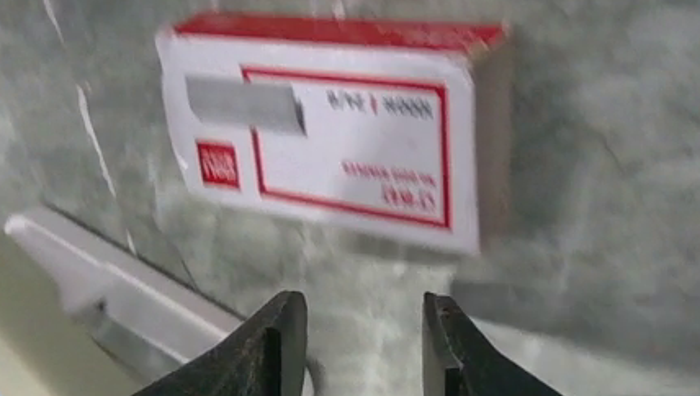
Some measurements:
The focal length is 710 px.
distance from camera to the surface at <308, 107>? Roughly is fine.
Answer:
Roughly 13 cm.
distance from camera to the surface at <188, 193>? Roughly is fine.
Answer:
Roughly 18 cm.
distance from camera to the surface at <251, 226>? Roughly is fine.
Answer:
Roughly 18 cm.
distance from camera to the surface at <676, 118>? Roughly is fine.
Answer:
Roughly 11 cm.
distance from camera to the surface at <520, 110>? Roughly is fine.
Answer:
Roughly 13 cm.
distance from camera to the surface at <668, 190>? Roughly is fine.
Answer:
Roughly 12 cm.
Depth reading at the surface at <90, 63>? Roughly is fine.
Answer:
About 18 cm.
